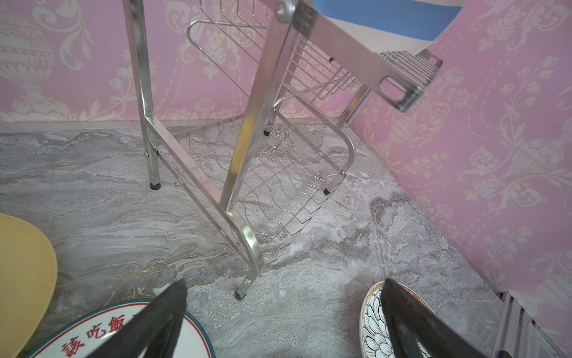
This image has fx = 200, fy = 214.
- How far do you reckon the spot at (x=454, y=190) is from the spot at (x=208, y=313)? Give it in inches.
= 29.7
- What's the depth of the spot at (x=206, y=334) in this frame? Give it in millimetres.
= 246
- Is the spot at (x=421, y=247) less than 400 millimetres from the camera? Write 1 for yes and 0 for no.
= 0
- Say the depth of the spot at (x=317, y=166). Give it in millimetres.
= 584
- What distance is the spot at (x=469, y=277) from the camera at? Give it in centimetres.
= 54.8
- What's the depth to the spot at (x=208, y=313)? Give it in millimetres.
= 280
